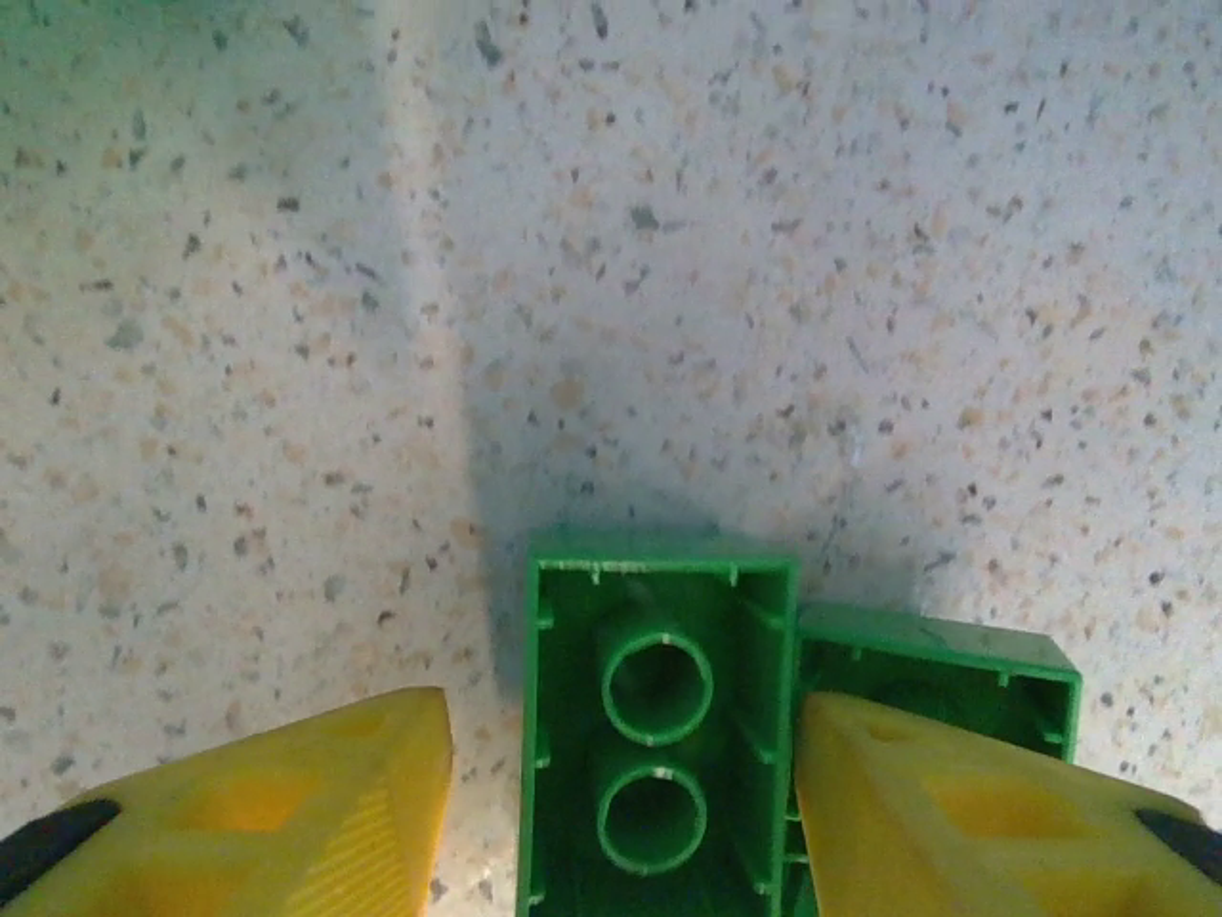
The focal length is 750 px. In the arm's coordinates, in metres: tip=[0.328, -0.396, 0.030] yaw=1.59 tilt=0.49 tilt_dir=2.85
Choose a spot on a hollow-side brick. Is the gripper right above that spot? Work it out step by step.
Hollow-side brick: at (659, 755)
Where the gripper would land: (621, 730)
Offset right in the image ~ 0.004 m
Offset up in the image ~ -0.002 m
Image right, in the arm's axes = (cos(yaw), sin(yaw)) = (cos(1.59), sin(1.59)) = (-0.019, 1.000)
Image up, in the arm's axes = (-sin(yaw), cos(yaw)) = (-1.000, -0.019)
Move = offset right * image right + offset up * image up = 0.004 * (-0.019, 1.000) + (-0.002) * (-1.000, -0.019) = (0.002, 0.004) m
Goal = tip + move = (0.328, -0.396) + (0.002, 0.004) = (0.330, -0.392) m
Length of the move = sqrt(0.002**2 + 0.004**2) = 0.004 m
Lined up (within 0.02 m)? 0.004 < 0.02, so yes
